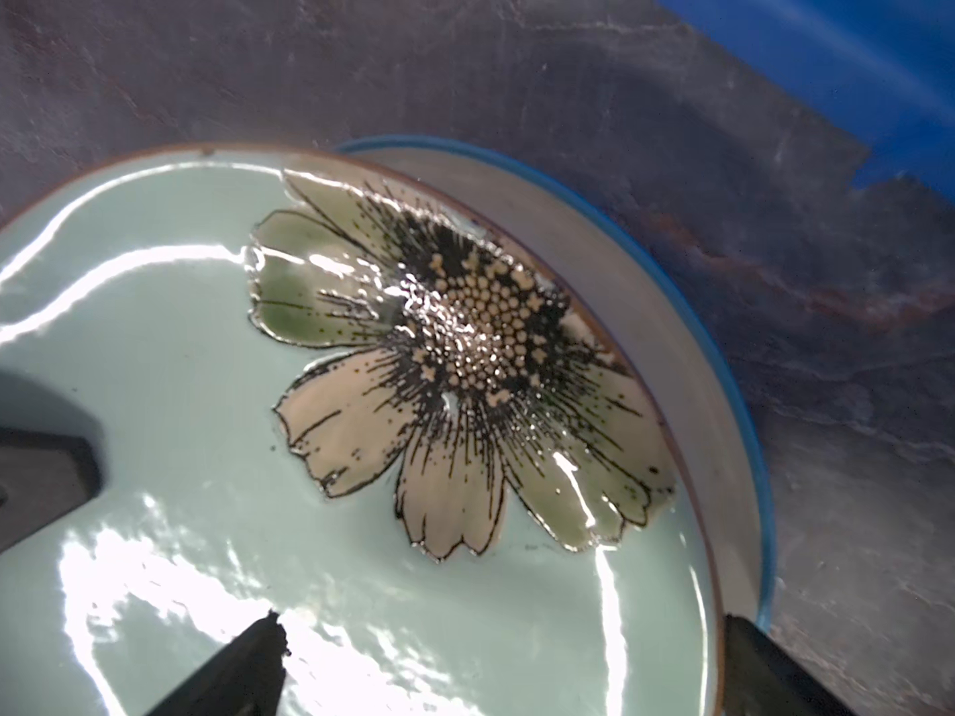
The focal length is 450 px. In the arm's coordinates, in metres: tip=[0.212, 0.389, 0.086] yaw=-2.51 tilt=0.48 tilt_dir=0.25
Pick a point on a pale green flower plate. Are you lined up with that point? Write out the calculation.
Pale green flower plate: pixel (363, 413)
Spot straight below the gripper: (515, 605)
Error right in the picture ~ -0.037 m
Error up in the picture ~ 0.039 m
Picture right, in the arm's axes = (cos(yaw), sin(yaw)) = (cos(-2.51), sin(-2.51)) = (-0.807, -0.590)
Picture up, in the arm's axes = (-sin(yaw), cos(yaw)) = (0.590, -0.807)
Move = error right * picture right + error up * picture up = -0.037 * (-0.807, -0.590) + 0.039 * (0.590, -0.807) = (0.053, -0.010) m
New position = tip + move = (0.212, 0.389) + (0.053, -0.010) = (0.265, 0.379) m
Length of the move = sqrt(0.053**2 + (-0.010)**2) = 0.054 m
Lined up (within 0.02 m)? 0.054 >= 0.02, so no
